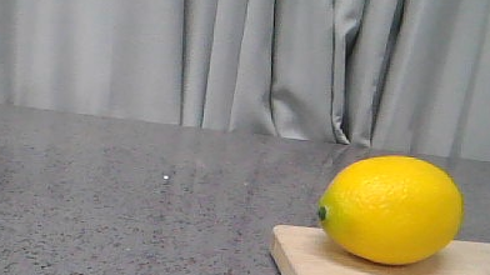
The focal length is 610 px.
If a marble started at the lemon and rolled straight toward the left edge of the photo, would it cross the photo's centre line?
yes
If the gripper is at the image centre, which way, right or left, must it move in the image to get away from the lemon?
left
